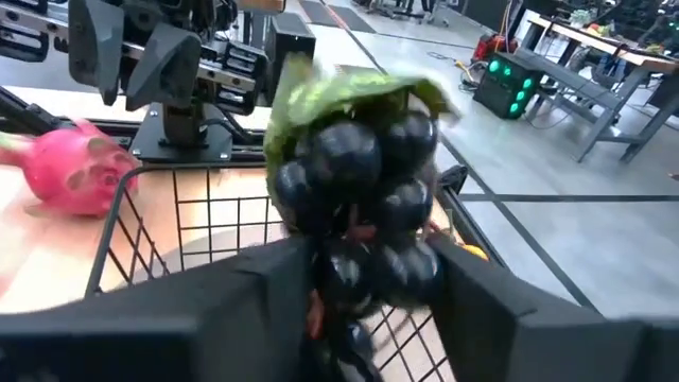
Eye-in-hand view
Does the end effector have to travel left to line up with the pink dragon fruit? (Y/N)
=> Y
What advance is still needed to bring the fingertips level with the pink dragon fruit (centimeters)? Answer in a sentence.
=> Measured along the approach axis, the fingertips are short of the pink dragon fruit by 20.8 cm.
